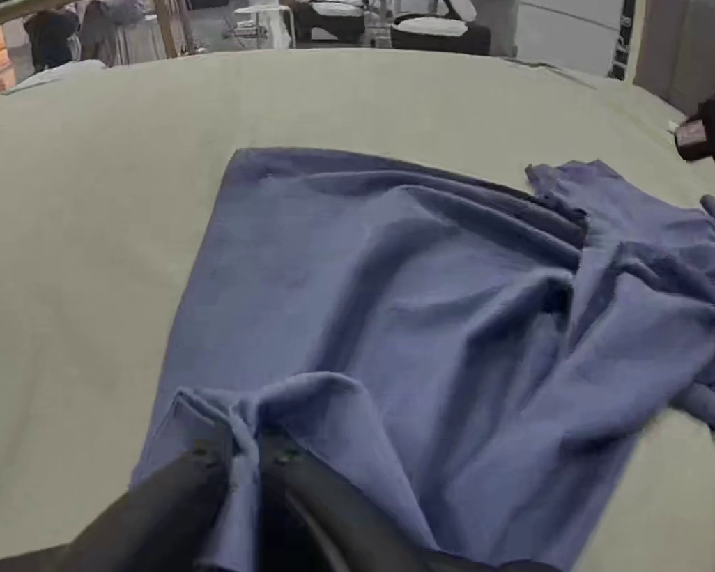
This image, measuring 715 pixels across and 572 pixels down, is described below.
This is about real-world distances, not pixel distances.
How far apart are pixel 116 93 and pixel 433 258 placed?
0.62m

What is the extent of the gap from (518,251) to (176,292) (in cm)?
21.0

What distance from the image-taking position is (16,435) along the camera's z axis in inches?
5.37

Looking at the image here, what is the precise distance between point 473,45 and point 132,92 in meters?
2.63

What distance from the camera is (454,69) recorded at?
0.70 meters

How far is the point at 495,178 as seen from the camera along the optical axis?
0.37 metres

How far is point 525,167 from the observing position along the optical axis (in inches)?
15.53

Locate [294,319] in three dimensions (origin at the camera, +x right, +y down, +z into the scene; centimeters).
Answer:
(-3.3, 1.8, 20.7)

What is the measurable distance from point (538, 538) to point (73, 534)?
0.19m

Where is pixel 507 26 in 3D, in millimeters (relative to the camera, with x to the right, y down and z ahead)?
(1314, -1941, 2596)

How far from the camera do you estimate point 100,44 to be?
167.3 cm

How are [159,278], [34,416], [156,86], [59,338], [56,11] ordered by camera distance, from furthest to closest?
[56,11], [156,86], [159,278], [59,338], [34,416]

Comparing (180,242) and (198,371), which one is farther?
(180,242)

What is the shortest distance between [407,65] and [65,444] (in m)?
0.78

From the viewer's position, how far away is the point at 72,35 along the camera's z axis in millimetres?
1586

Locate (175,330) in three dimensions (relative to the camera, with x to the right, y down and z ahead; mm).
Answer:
(-99, 26, 201)

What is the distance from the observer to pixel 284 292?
22.5 centimetres

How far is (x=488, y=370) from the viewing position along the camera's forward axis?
17.7 centimetres

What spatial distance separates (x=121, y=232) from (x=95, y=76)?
66.4cm

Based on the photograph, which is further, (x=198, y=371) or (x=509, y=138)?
(x=509, y=138)

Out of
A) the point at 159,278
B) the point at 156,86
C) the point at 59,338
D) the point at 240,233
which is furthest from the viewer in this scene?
the point at 156,86

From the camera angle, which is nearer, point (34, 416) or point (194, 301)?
point (34, 416)

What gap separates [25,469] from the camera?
0.13 meters
